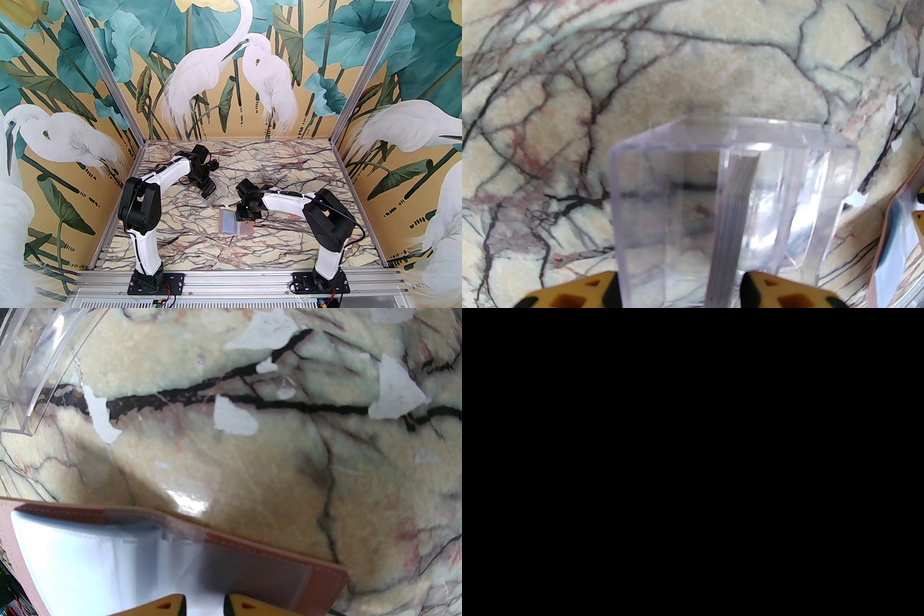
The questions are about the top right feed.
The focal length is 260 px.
The credit cards near [729, 214] is the target. How far do I shift sideways and vertically to align?
1.9 centimeters right; 3.4 centimeters up.
Let me know the depth of the holder near [884, 243].
~12.7 centimeters.
Where is the holder near [884, 243] left-right relative to the gripper fingers, and how far?
15.2 centimeters right.
